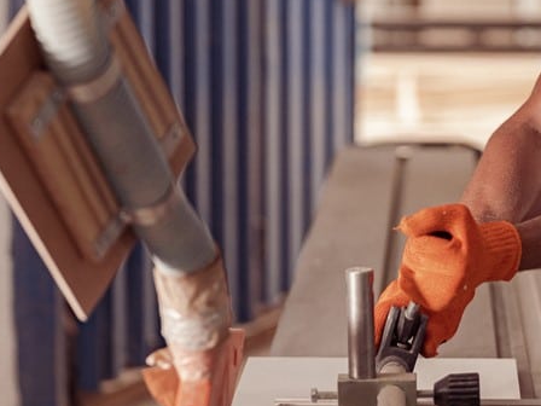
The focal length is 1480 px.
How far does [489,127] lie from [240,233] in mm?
3450

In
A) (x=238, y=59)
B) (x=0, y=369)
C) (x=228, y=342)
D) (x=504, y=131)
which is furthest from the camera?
(x=238, y=59)

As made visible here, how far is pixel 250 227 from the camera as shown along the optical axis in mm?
5239

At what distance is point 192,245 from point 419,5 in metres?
8.88

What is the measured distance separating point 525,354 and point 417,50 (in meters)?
7.60

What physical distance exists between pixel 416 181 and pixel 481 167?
97cm

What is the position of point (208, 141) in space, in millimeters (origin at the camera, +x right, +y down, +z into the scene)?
(-205, -204, 4979)

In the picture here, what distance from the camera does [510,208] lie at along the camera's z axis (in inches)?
95.4

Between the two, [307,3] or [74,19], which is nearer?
[74,19]

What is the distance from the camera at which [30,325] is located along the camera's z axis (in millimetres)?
4212

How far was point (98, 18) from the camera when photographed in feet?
4.13

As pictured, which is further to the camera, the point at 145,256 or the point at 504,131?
the point at 145,256

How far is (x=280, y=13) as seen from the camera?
5.29 meters

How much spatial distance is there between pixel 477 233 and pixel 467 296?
0.08 metres

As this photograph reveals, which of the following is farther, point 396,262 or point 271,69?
point 271,69

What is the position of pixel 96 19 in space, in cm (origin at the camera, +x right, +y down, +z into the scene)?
(-14, -15, 125)

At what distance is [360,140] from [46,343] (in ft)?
13.2

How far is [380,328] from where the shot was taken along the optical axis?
1.97 m

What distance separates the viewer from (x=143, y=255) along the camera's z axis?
4.76 meters

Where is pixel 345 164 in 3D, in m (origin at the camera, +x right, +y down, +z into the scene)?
(0.19, -0.09, 3.65)

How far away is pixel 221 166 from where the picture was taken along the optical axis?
5038 mm

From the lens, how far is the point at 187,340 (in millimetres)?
1452

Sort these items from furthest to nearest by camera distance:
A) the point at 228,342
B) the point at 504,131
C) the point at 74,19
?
the point at 504,131 > the point at 228,342 > the point at 74,19
